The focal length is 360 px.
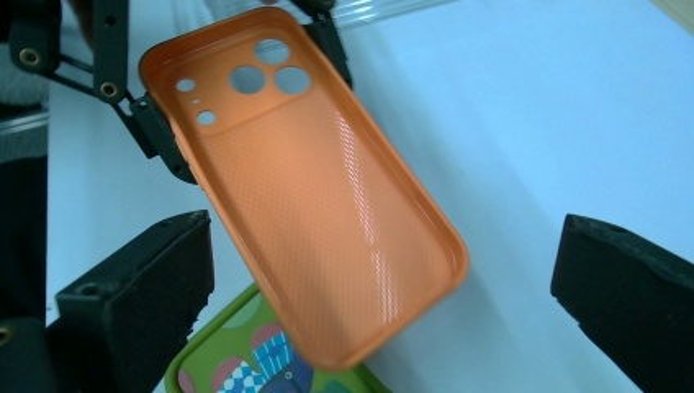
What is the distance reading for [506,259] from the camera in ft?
0.682

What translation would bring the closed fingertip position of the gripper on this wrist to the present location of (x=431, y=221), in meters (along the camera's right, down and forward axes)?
(0.027, 0.004, 0.039)

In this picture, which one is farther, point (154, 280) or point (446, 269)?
point (446, 269)

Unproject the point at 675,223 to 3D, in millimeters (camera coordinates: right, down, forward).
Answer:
(203, 17, 218)

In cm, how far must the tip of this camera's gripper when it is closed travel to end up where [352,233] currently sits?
4.1

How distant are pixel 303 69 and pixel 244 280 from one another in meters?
0.120

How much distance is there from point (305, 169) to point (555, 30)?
0.269 m

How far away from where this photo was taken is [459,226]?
21.7 cm

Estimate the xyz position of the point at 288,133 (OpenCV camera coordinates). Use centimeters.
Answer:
(-2.7, -2.9, 16.7)

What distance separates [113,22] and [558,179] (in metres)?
0.252

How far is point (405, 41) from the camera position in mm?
290

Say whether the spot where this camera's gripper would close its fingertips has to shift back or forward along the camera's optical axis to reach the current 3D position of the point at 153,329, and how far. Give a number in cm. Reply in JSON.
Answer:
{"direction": "back", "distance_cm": 4.8}

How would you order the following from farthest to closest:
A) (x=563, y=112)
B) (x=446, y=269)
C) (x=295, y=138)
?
(x=563, y=112)
(x=295, y=138)
(x=446, y=269)

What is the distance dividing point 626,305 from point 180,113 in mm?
170

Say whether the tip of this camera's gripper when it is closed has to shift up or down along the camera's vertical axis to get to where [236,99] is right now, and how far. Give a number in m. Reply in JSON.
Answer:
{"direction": "up", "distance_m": 0.053}

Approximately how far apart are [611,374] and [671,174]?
14.3 cm

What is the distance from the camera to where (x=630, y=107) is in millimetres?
260

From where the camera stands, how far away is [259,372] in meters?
0.171

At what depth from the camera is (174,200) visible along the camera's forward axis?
226 millimetres

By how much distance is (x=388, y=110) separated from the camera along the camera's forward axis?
10.14 inches

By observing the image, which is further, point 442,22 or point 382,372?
point 442,22

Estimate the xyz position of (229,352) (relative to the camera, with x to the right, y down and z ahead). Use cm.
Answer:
(-5.7, 7.7, 17.5)

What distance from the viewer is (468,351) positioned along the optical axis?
0.185 meters

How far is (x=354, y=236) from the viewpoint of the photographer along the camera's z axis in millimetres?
151

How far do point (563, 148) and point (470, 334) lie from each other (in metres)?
0.146

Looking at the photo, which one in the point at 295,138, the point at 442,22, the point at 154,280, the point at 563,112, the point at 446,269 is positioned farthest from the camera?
the point at 442,22

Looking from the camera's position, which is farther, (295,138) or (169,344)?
(295,138)
